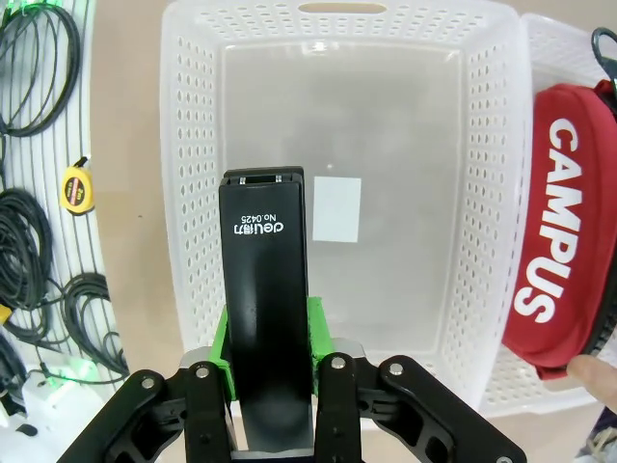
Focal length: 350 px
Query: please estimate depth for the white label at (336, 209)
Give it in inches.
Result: approx. 10.3 inches
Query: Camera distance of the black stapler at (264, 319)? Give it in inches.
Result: approx. 4.4 inches
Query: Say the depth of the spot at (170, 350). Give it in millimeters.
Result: approx. 318 millimeters
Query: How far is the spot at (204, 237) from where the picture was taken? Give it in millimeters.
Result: approx. 241 millimeters
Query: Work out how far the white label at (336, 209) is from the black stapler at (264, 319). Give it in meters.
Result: approx. 0.163 meters
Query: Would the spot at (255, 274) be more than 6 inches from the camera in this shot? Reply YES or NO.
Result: NO
